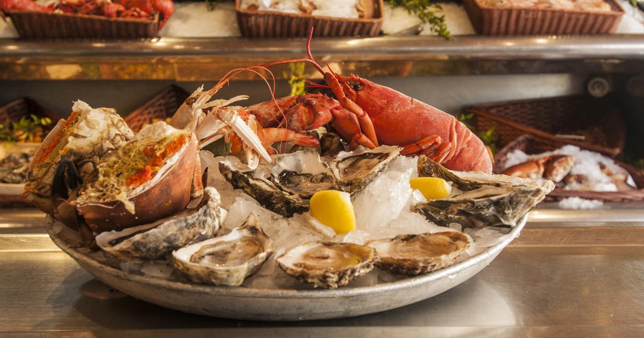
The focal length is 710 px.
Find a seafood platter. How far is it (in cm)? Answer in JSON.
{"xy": [280, 203], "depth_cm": 57.6}
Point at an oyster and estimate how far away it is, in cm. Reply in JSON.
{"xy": [480, 197], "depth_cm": 57.9}
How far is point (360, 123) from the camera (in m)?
0.736
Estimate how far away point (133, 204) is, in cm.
49.9
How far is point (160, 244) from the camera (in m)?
0.497
